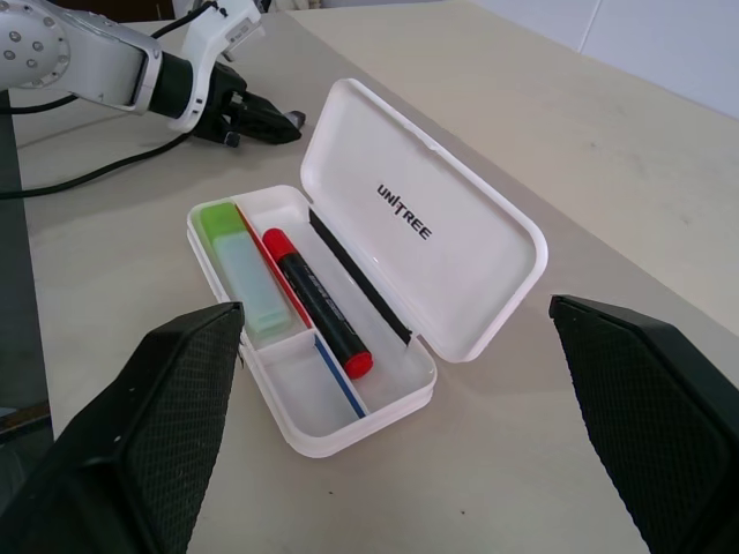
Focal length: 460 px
Question: How far does the green-capped highlighter lie from the point of view of this shot? [cm]
Answer: 26.5 centimeters

Question: How wide does the green-capped highlighter measure? [cm]
Answer: 2.6 centimeters

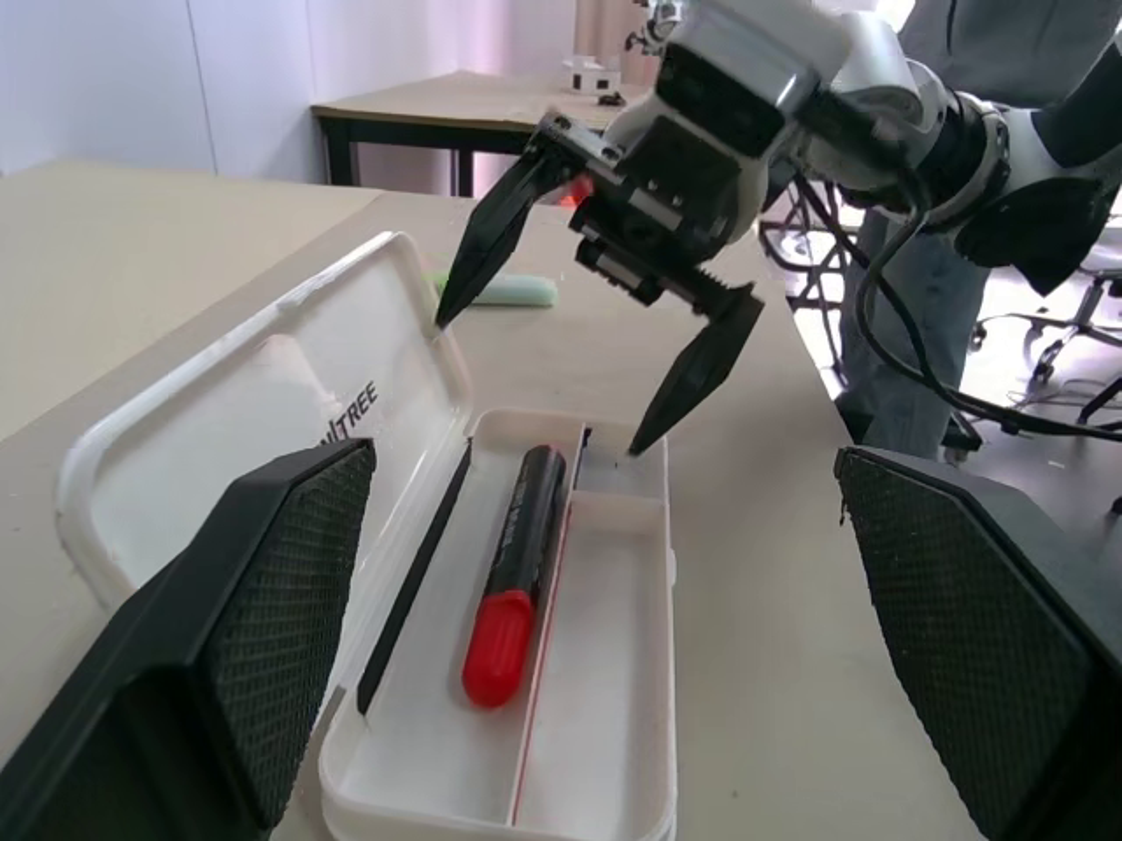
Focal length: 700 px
Question: How far does the red marker lie from the point of view of this shot? [cm]
Answer: 21.4 centimeters

Question: How wide does the red marker measure? [cm]
Answer: 1.7 centimeters

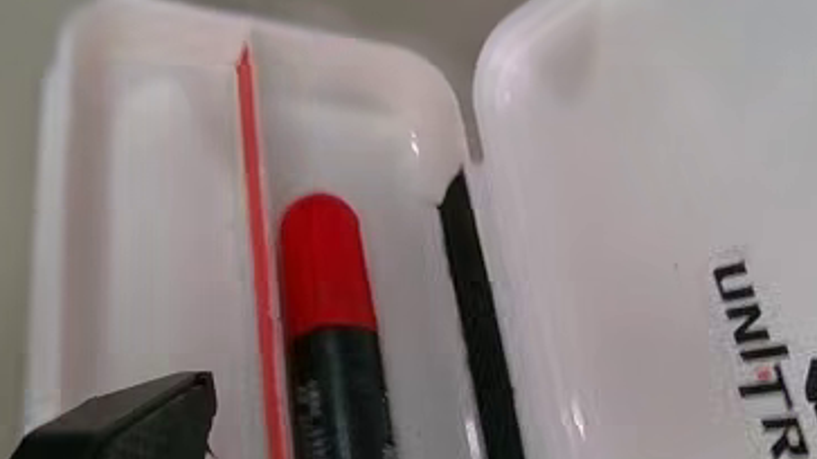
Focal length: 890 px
Question: How far does the red cap lie from the point of view of this shot? [cm]
Answer: 17.4 centimeters

Question: How wide does the red cap measure? [cm]
Answer: 1.6 centimeters

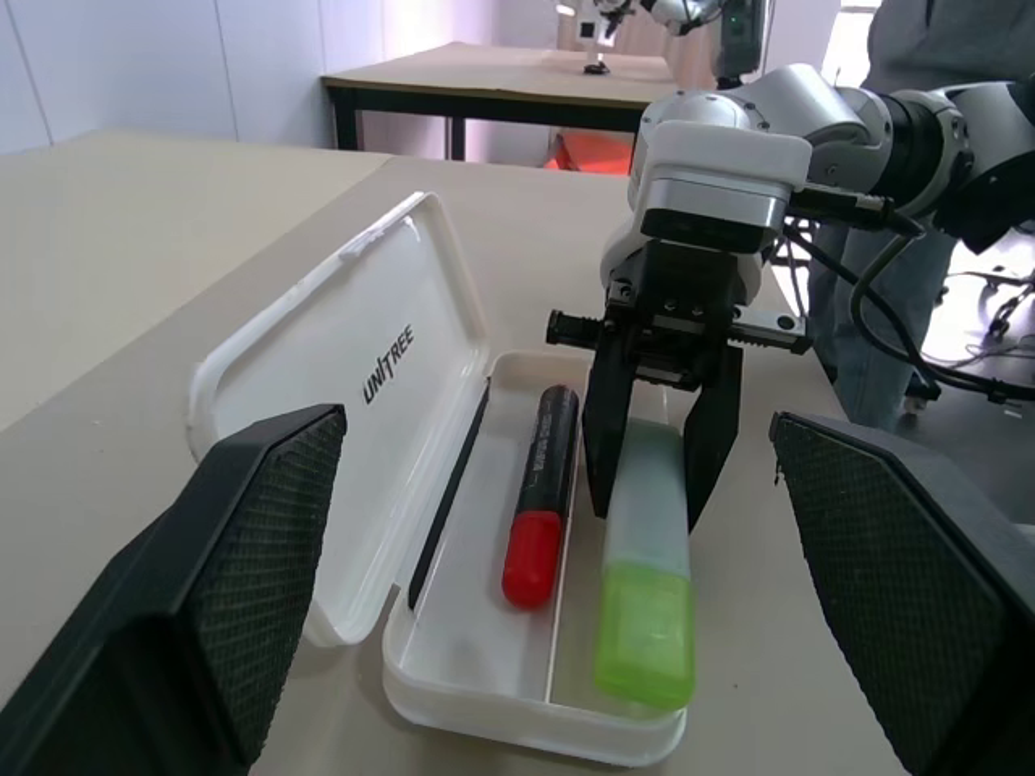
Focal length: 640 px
Question: How far does the red marker lie from the point of view of this shot? [cm]
Answer: 21.7 centimeters

